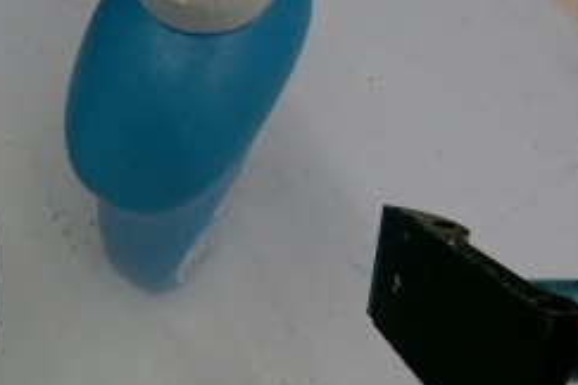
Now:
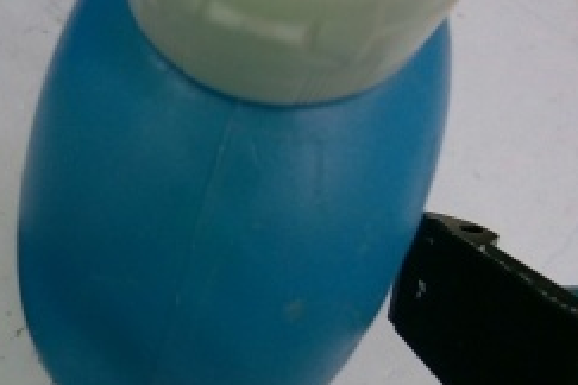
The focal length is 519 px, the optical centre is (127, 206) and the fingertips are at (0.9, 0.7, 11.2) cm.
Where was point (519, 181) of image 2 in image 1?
[477, 165]
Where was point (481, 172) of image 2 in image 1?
[445, 152]
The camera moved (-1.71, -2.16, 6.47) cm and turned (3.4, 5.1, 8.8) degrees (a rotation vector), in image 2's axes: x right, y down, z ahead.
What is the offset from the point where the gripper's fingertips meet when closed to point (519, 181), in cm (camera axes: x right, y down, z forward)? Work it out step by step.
Same point in image 1: (477, 165)
Lens distortion: small
Corrected for the turn = (477, 165) rotated by (-3.4, -5.1, -8.8) degrees = (405, 151)
Disparity in x = 405 - 519 = -114 px
Pixels from centre = 405 - 127 = 278 px
Depth = (focal length * move right - pixels from centre * move ahead) / disparity = (519 * (-1.71) - 278 * 6.47) / (-114) = (-887.49 - 1798.66) / (-114) = -2686.15 / (-114) = 23.6 cm
Right of the camera ≈ 18.0 cm
Down from the camera ≈ -1.1 cm
From the fingertips = (right, down, depth) - fingertips = (18.0, -1.1, 23.6) - (0.9, 0.7, 11.2) = (17.1, -1.8, 12.4) cm
Would the fingertips close on that exact spot? no
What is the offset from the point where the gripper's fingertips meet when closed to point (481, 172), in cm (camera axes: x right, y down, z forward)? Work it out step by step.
Same point in image 1: (445, 152)
Lens distortion: small
Corrected for the turn = (445, 152) rotated by (-3.4, -5.1, -8.8) degrees = (374, 143)
Disparity in x = 374 - 481 = -107 px
Pixels from centre = 374 - 127 = 247 px
Depth = (focal length * move right - pixels from centre * move ahead) / disparity = (519 * (-1.71) - 247 * 6.47) / (-107) = (-887.49 - 1598.09) / (-107) = -2485.58 / (-107) = 23.2 cm
Right of the camera ≈ 16.0 cm
Down from the camera ≈ -1.5 cm
From the fingertips = (right, down, depth) - fingertips = (16.0, -1.5, 23.2) - (0.9, 0.7, 11.2) = (15.1, -2.2, 12.0) cm
Would the fingertips close on that exact spot? no
